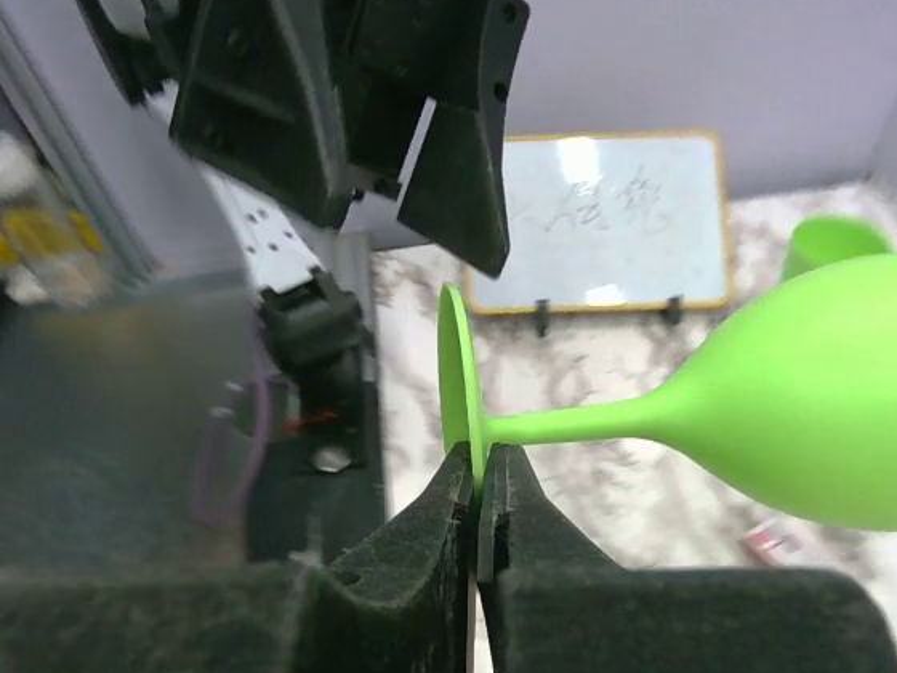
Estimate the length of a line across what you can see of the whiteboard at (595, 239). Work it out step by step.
True span: about 20.9 cm
Edge pixels: (592, 134), (597, 309)
Span in the image = sqrt((597 - 592)^2 + (309 - 134)^2) = 175 px
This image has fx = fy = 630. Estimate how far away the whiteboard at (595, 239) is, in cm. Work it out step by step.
Depth = focal length * true span / span in the image = 630 * 20.9 / 175 = 75.2 cm
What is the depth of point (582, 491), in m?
0.571
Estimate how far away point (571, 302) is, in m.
0.699
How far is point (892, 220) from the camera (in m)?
0.841
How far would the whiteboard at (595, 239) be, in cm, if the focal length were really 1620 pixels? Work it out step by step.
Depth = focal length * true span / span in the image = 1620 * 20.9 / 175 = 193.5 cm
